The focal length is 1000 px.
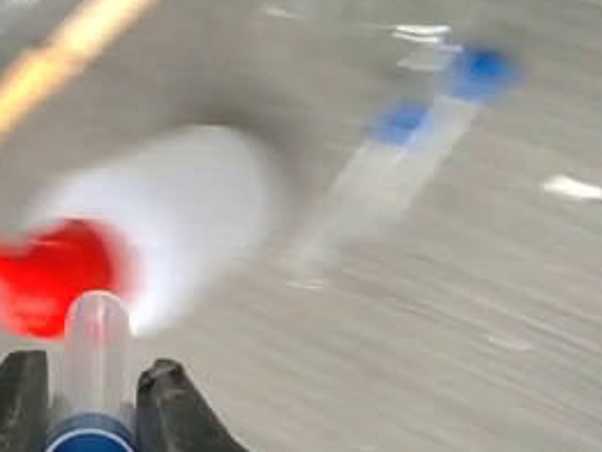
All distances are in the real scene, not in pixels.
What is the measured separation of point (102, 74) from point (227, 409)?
0.155 m

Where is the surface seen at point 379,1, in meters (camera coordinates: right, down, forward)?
(0.026, -0.081, 0.376)

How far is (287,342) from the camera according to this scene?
422 mm

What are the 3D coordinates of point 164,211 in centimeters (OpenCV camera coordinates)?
(-4.4, -0.5, 31.9)

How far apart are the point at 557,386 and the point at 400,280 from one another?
0.225ft

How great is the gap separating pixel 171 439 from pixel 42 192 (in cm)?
35.5

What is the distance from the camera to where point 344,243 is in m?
0.404

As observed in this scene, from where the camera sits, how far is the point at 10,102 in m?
0.416

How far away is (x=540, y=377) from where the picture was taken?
39.4 cm

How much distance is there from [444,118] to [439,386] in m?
0.105

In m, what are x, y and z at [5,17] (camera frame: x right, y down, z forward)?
(-0.129, -0.092, 0.424)

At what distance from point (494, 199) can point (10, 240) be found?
8.54 inches

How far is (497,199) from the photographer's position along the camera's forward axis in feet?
1.254

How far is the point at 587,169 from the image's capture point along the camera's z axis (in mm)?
370

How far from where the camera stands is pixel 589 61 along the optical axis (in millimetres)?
362

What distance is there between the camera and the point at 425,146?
1.262ft

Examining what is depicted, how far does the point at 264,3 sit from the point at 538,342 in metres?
0.163

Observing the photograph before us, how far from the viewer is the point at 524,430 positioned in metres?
0.401
